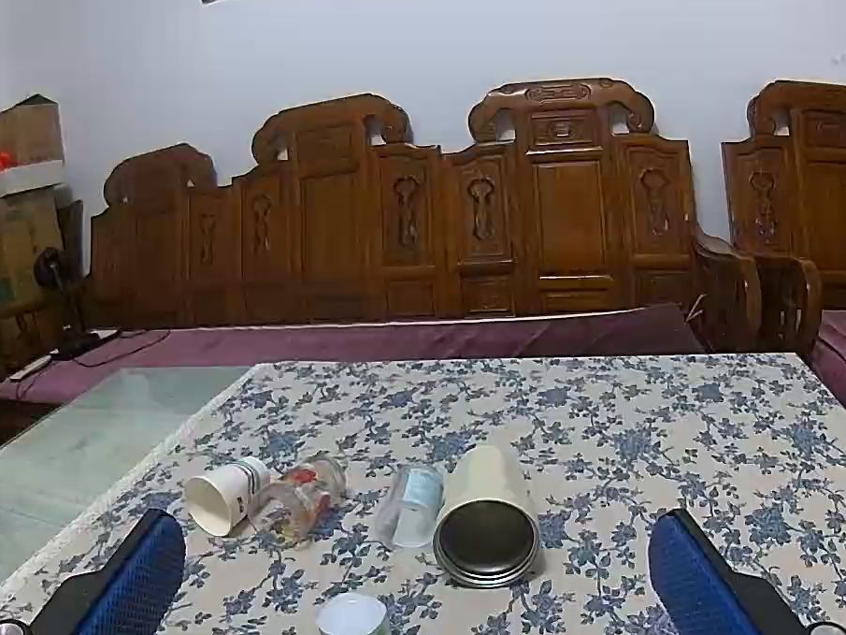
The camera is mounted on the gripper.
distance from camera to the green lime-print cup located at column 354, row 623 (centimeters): 37.3
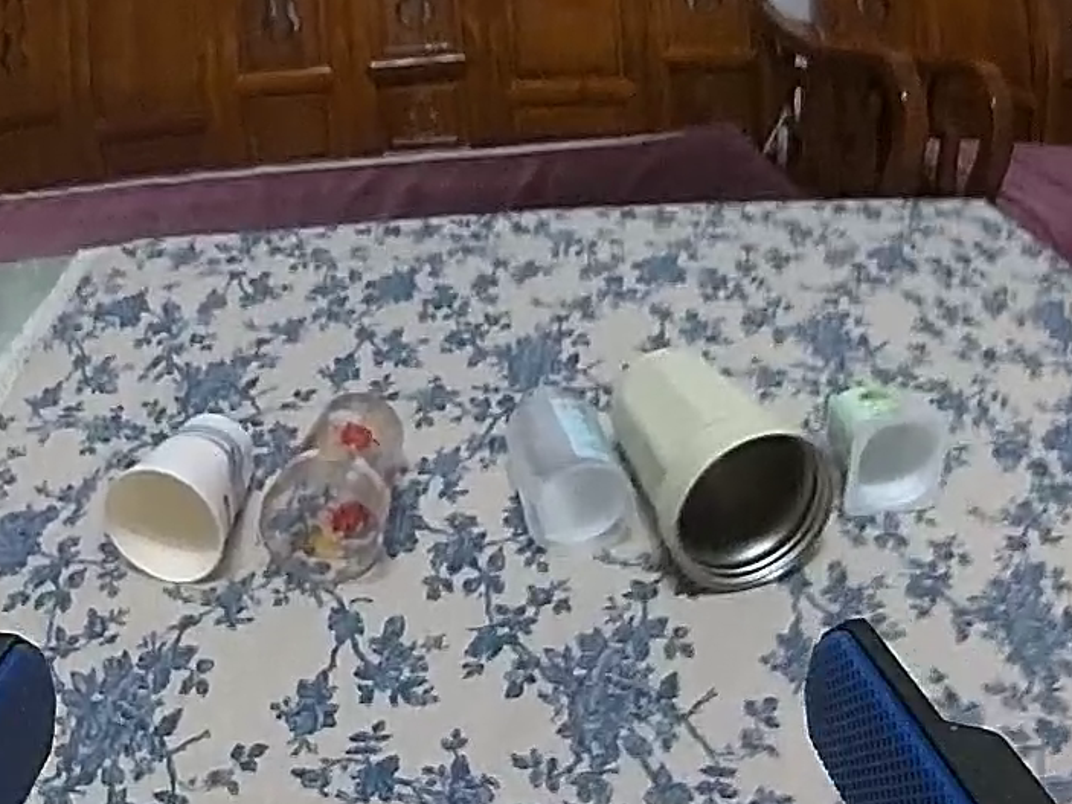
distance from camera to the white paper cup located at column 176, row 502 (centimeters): 47.1
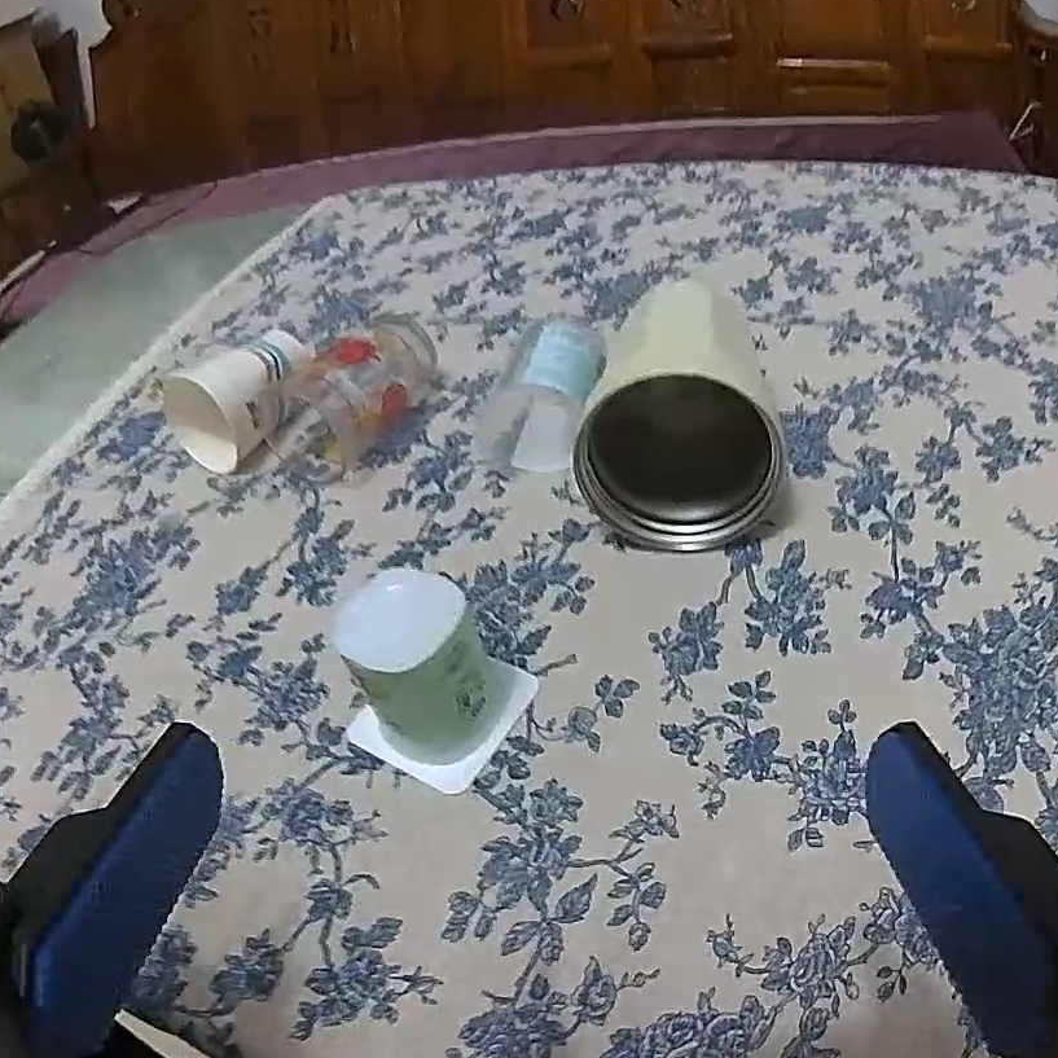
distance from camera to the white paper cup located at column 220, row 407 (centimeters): 44.5
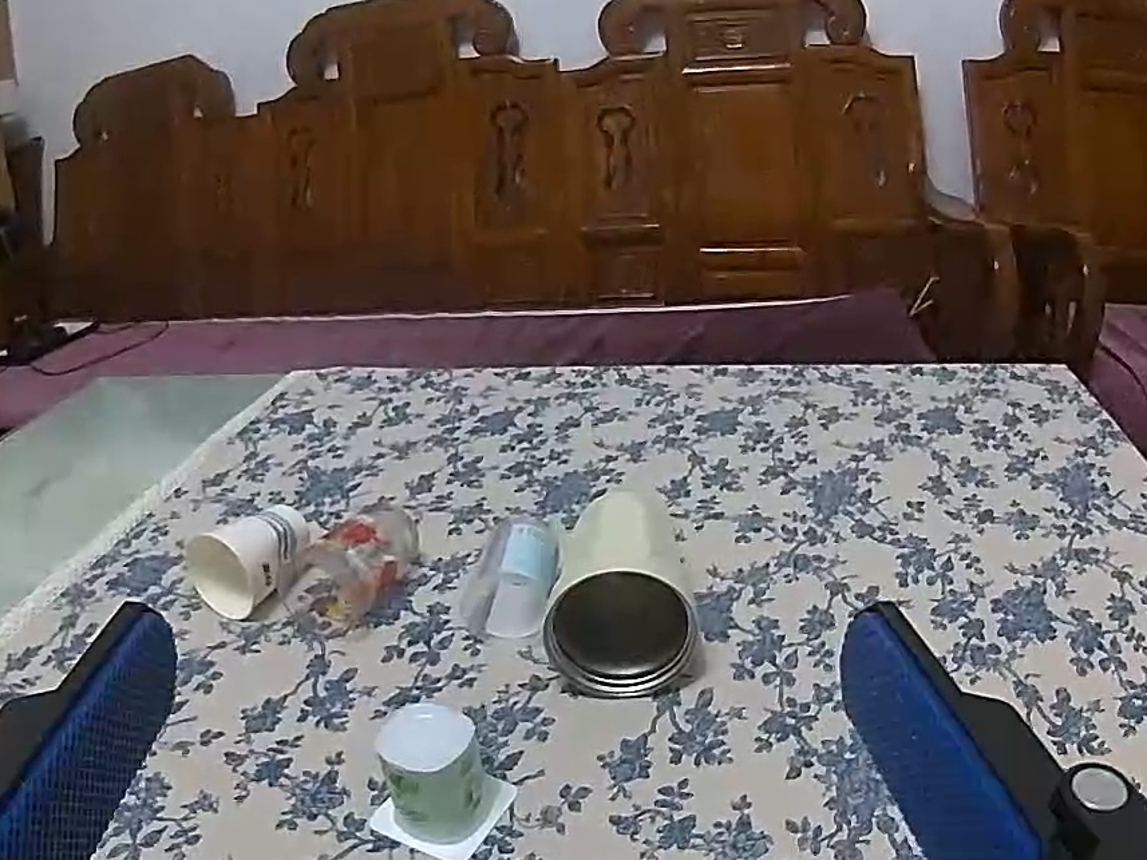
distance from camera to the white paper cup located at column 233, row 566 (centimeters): 56.9
